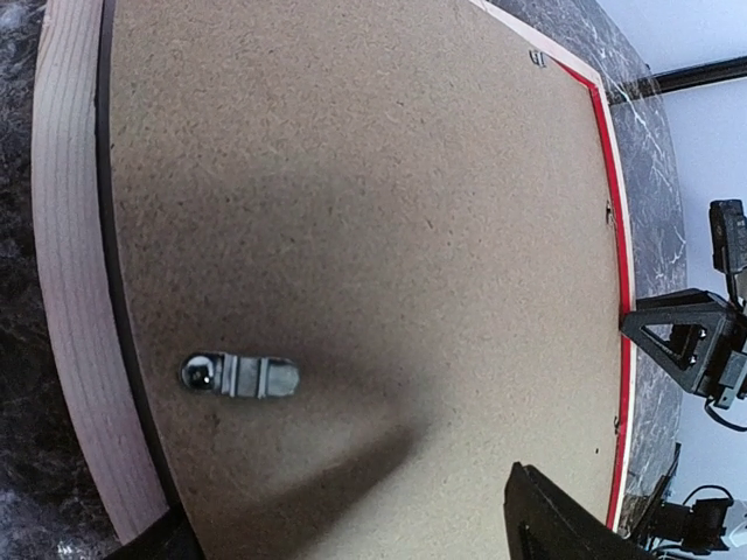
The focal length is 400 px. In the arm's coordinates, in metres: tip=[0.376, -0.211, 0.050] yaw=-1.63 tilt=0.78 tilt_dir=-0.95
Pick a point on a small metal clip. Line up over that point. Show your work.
Small metal clip: at (208, 372)
Spot straight below the gripper: (339, 474)
Error right in the picture ≈ -0.035 m
Error up in the picture ≈ 0.034 m
Picture right, in the arm's axes = (cos(yaw), sin(yaw)) = (cos(-1.63), sin(-1.63)) = (-0.059, -0.998)
Picture up, in the arm's axes = (-sin(yaw), cos(yaw)) = (0.998, -0.059)
Move = error right * picture right + error up * picture up = -0.035 * (-0.059, -0.998) + 0.034 * (0.998, -0.059) = (0.036, 0.033) m
Target = tip + move = (0.376, -0.211) + (0.036, 0.033) = (0.412, -0.178) m
Distance to move = sqrt(0.036^2 + 0.033^2) = 0.049 m
Lined up already (within 0.02 m)? 0.049 >= 0.02, so no
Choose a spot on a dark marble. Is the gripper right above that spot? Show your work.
Dark marble: at (577, 23)
Spot straight below the gripper: (339, 474)
Error right in the picture ≈ 0.273 m
Error up in the picture ≈ 0.301 m
Picture right, in the arm's axes = (cos(yaw), sin(yaw)) = (cos(-1.63), sin(-1.63)) = (-0.059, -0.998)
Picture up, in the arm's axes = (-sin(yaw), cos(yaw)) = (0.998, -0.059)
Move = error right * picture right + error up * picture up = 0.273 * (-0.059, -0.998) + 0.301 * (0.998, -0.059) = (0.284, -0.290) m
Target = tip + move = (0.376, -0.211) + (0.284, -0.290) = (0.660, -0.501) m
Distance to move = sqrt(0.284^2 + (-0.290)^2) = 0.406 m
Lined up (within 0.02 m)? 0.406 >= 0.02, so no
